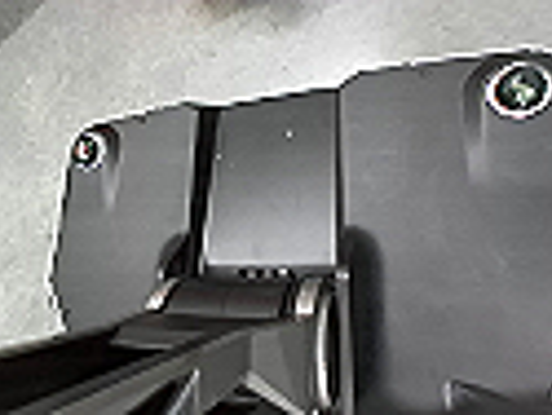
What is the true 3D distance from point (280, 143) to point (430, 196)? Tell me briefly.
Straight line: 20.7 centimetres.
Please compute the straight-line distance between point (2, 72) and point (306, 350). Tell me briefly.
121.6 centimetres or so.
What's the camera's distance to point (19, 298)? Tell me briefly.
98.5 centimetres from the camera.
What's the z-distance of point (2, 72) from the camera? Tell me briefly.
109.8 centimetres or so.
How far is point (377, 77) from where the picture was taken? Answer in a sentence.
It's about 45.5 centimetres away.
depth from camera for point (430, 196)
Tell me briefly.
Roughly 40.5 centimetres.
